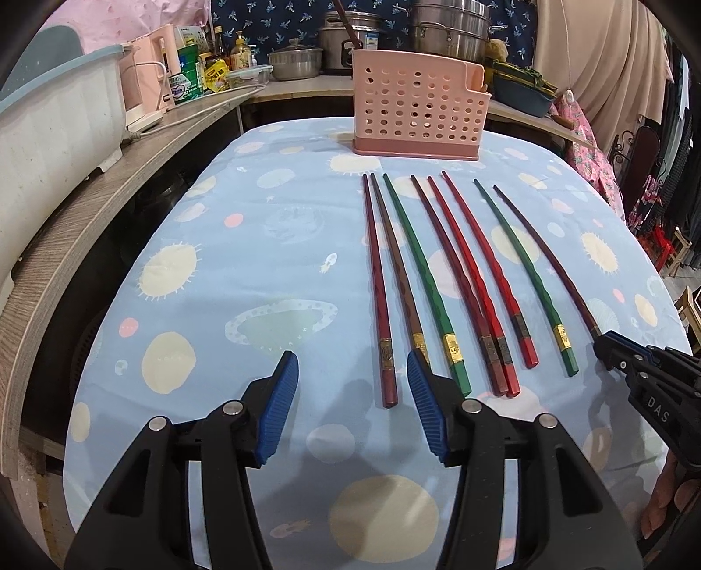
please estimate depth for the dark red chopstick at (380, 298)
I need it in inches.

approx. 7.0in

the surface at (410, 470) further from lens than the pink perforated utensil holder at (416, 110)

no

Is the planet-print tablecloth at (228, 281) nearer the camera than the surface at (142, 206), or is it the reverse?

the planet-print tablecloth at (228, 281)

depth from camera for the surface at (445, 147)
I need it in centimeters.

approx. 32.0cm

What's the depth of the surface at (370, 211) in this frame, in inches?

approx. 9.4in

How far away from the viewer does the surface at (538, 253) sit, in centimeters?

approx. 20.9cm

